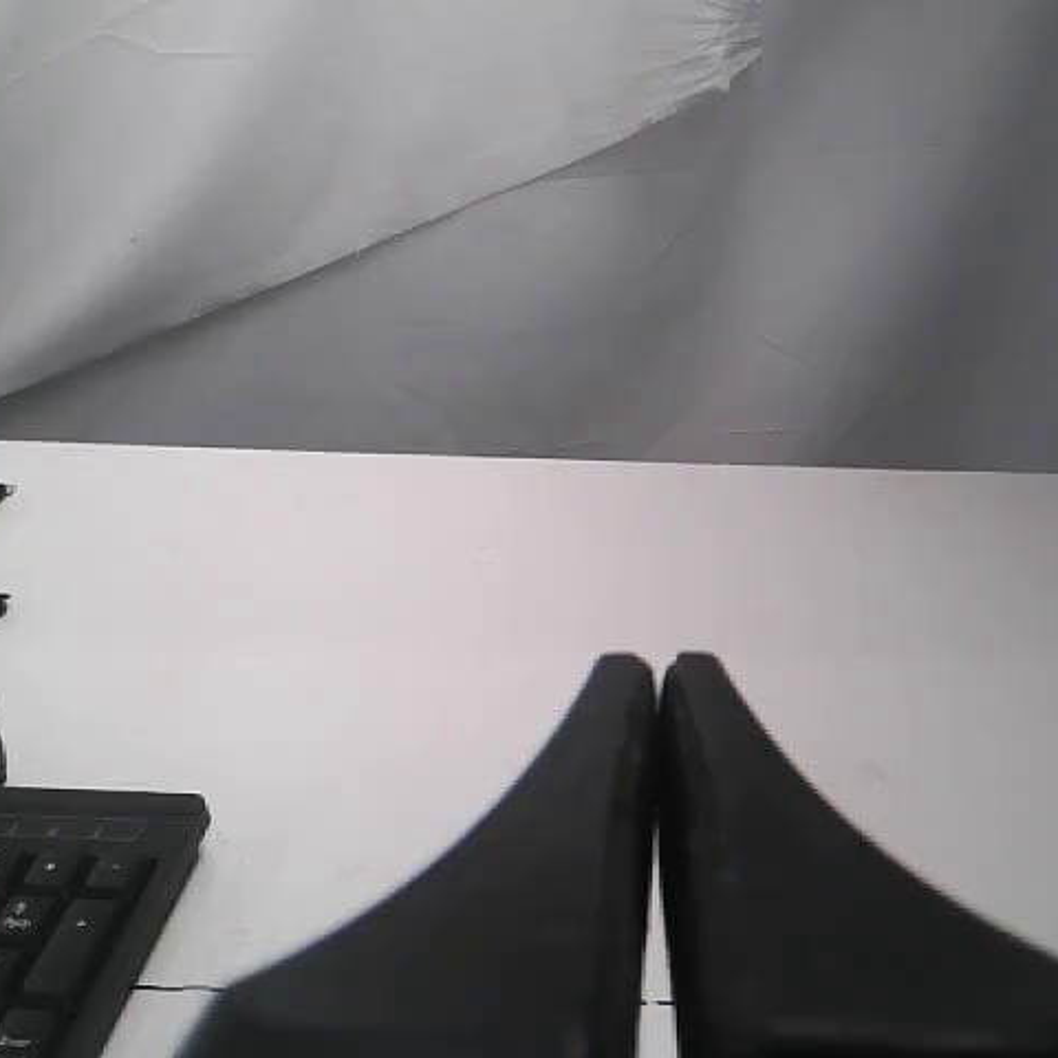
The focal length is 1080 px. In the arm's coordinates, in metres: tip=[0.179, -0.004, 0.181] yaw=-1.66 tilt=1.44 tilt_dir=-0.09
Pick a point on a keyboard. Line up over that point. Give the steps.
Keyboard: pixel (45, 915)
Where the gripper would land: below the image
Gap right in the image ≈ -0.167 m
Gap up in the image ≈ 0.138 m
Image right, in the arm's axes = (cos(yaw), sin(yaw)) = (cos(-1.66), sin(-1.66)) = (-0.089, -0.996)
Image up, in the arm's axes = (-sin(yaw), cos(yaw)) = (0.996, -0.089)
Move = gap right · image right + gap up · image up = -0.167 · (-0.089, -0.996) + 0.138 · (0.996, -0.089) = (0.152, 0.154) m
Target = tip + move = (0.179, -0.004) + (0.152, 0.154) = (0.331, 0.150) m
Distance to move = √(0.152² + 0.154²) = 0.216 m
Lined up already (within 0.02 m)? 0.216 ≥ 0.02, so no
